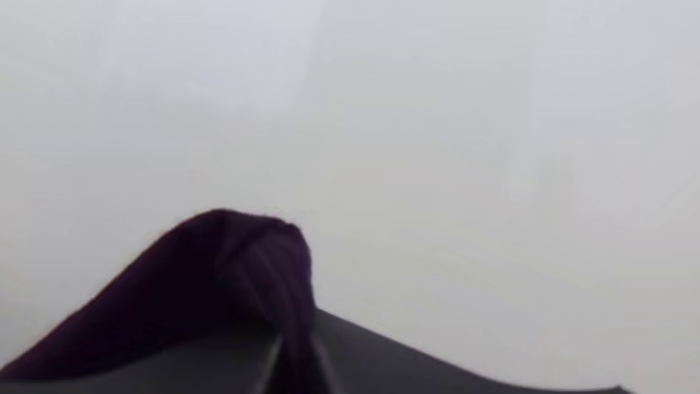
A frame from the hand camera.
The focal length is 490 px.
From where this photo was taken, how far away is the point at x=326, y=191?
~18.1 in.

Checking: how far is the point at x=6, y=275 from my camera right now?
~17.4 in.

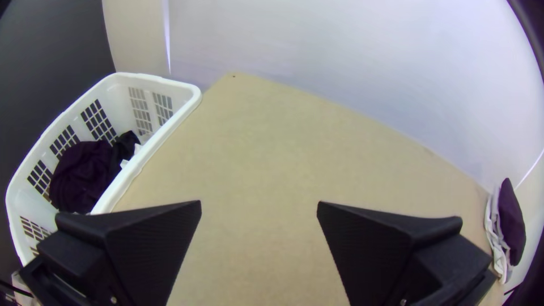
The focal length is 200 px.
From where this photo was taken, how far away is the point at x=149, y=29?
~24.3 in.

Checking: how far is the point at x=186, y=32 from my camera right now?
~22.9 in.

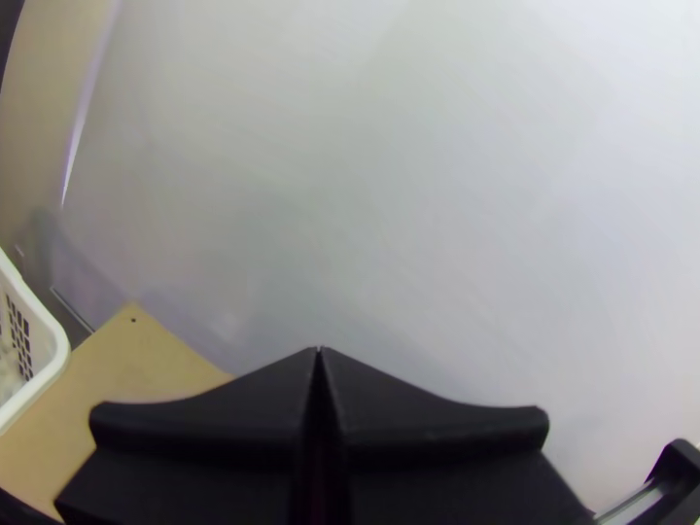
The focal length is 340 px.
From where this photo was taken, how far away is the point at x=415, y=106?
~15.2 in.

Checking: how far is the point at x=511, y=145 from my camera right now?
~14.8 in.

